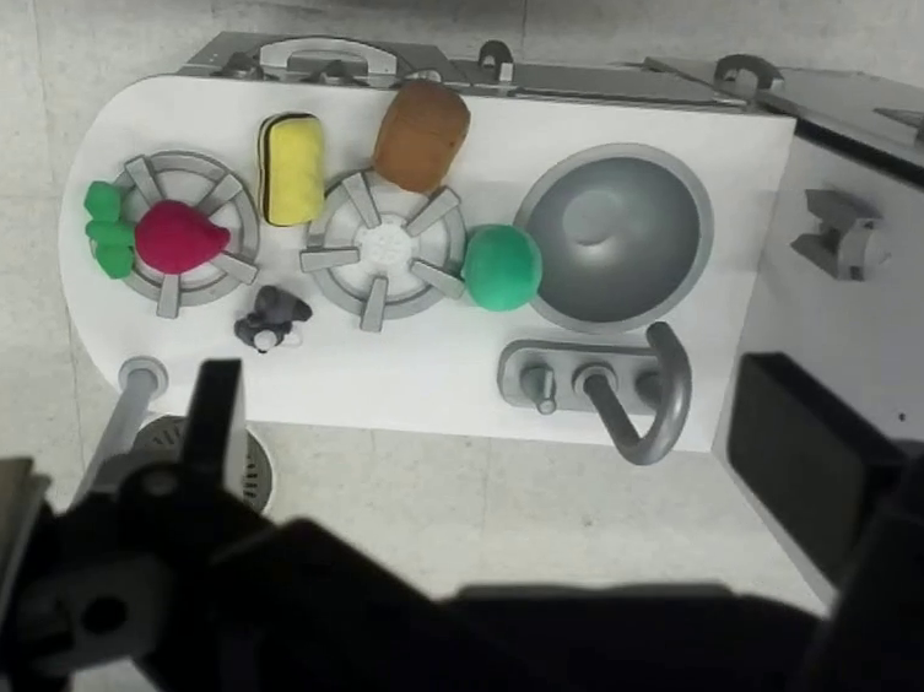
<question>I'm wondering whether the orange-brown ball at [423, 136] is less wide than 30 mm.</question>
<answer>no</answer>
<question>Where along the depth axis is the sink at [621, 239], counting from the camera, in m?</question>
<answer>0.743 m</answer>
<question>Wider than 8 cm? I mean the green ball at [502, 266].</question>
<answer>no</answer>
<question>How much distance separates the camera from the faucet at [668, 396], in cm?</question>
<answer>59.7 cm</answer>
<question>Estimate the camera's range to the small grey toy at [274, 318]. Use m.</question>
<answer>0.740 m</answer>
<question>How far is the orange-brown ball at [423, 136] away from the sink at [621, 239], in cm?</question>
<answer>21.5 cm</answer>
